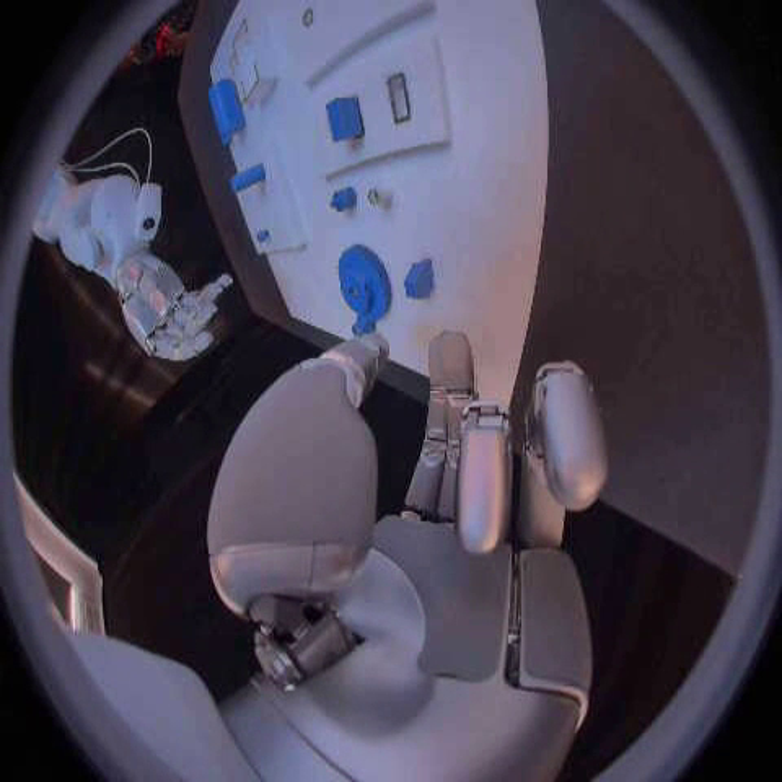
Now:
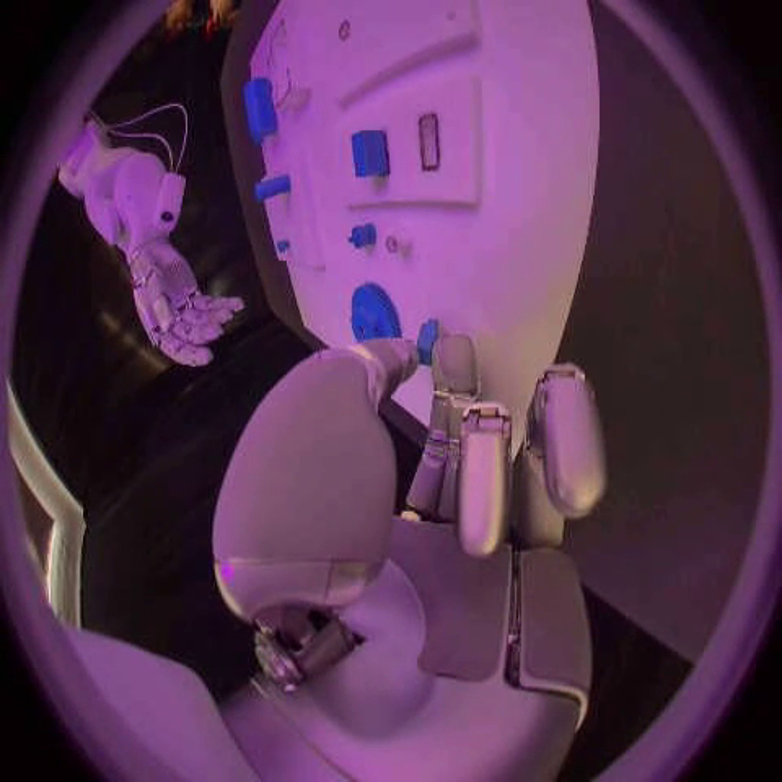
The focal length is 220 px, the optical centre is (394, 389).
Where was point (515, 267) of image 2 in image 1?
[490, 191]
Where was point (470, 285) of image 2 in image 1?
[450, 218]
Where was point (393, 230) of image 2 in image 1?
[373, 186]
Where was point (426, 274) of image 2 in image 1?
[408, 219]
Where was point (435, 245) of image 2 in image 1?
[414, 189]
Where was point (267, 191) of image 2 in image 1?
[242, 183]
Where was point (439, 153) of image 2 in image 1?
[409, 105]
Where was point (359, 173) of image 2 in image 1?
[335, 138]
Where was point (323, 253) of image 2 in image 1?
[304, 230]
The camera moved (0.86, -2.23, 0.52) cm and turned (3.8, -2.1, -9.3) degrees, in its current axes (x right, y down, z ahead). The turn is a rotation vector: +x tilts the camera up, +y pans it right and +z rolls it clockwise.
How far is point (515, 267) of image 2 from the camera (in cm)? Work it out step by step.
In image 1: (490, 191)
Lens distortion: too large to triangulate
Estimated depth ≈ 9.4 cm
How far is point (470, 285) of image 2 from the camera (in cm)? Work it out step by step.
In image 1: (450, 218)
Lens distortion: too large to triangulate
Estimated depth ≈ 11.9 cm
